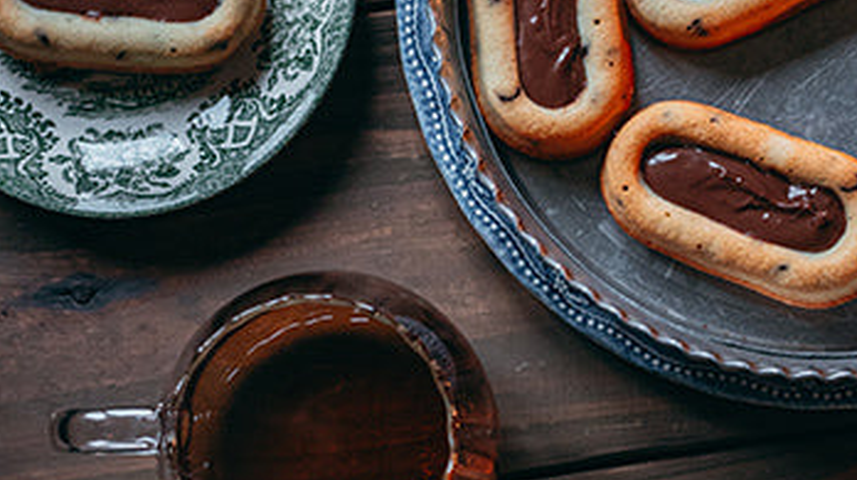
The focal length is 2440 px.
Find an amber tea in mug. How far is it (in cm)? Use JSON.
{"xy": [326, 441], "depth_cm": 73.2}
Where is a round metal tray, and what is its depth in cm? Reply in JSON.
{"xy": [833, 40], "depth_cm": 76.6}
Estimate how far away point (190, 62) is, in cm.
74.4
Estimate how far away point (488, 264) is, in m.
0.762
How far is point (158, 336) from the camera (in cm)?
75.7
